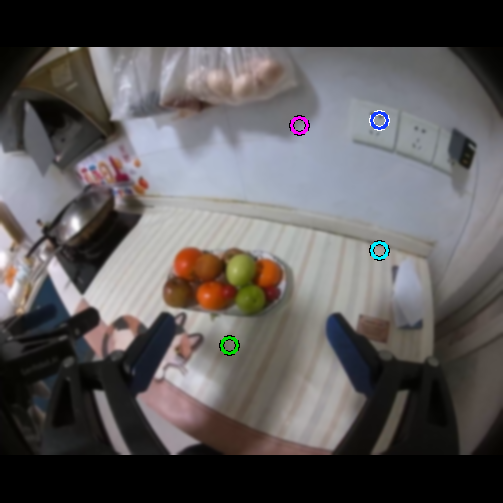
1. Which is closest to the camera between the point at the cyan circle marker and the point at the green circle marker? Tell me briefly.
The point at the green circle marker, by the look of it.
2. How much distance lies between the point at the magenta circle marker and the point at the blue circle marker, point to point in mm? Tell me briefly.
roughly 158mm
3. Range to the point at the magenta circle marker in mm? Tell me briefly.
304mm or so.
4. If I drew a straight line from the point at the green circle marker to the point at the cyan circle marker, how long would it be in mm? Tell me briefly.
It's about 420mm.
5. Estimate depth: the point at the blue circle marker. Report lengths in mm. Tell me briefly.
Roughly 217mm.
